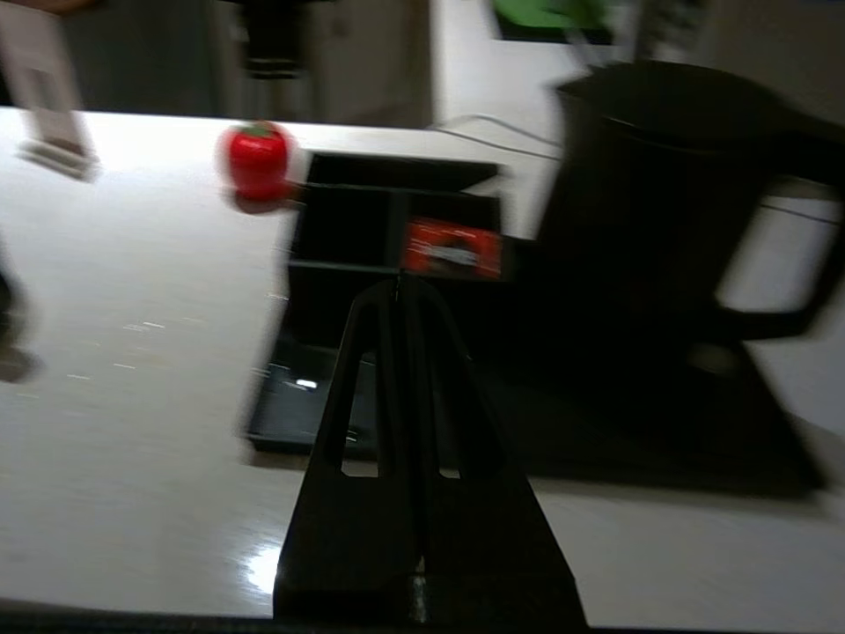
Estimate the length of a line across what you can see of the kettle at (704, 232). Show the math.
Real span ≈ 14.5 cm
Edges: (690, 330), (729, 74)
Apparent span = √((729 − 690)² + (330 − 74)²) = 259 px
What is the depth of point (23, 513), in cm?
32.7
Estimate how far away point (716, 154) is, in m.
0.273
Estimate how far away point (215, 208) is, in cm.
57.8
